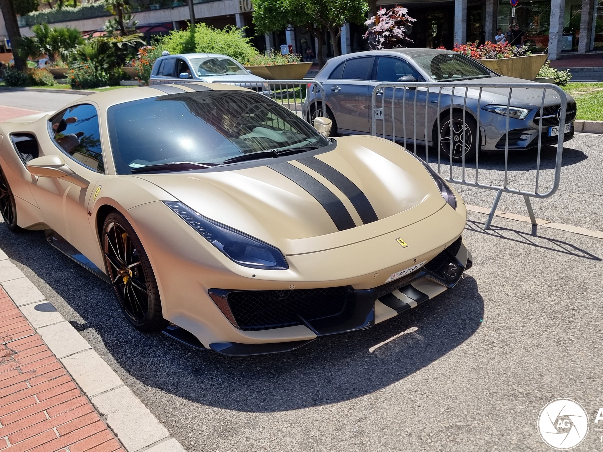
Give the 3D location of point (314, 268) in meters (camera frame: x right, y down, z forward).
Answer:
(0.06, 0.21, 2.75)

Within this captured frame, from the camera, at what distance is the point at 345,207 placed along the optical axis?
3119mm

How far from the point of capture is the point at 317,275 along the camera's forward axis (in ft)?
8.95

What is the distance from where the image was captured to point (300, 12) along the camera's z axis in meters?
22.0

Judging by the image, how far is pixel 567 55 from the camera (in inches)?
1029

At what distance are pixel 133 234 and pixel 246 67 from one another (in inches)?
671

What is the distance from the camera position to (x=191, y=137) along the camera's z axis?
3.73 meters

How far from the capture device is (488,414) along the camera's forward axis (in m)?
2.46

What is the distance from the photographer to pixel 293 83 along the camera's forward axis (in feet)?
24.9

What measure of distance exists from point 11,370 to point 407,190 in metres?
2.50

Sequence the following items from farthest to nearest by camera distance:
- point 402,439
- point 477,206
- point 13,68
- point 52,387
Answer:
point 13,68
point 477,206
point 52,387
point 402,439

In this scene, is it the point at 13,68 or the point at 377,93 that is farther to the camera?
the point at 13,68

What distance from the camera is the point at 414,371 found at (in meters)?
2.84

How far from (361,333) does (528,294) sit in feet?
3.87

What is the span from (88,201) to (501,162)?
5.50 m

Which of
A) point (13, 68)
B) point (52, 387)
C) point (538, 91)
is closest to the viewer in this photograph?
point (52, 387)

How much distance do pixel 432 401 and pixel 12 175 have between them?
13.9 feet

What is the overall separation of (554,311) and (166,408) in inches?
90.0

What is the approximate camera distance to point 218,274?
2739mm

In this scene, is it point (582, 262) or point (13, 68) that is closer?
point (582, 262)

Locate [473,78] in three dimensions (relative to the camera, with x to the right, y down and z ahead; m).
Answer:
(2.54, -2.18, 8.08)

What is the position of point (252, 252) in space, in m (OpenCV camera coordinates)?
(-0.25, 0.13, 2.79)

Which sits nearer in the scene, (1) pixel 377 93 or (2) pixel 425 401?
(2) pixel 425 401
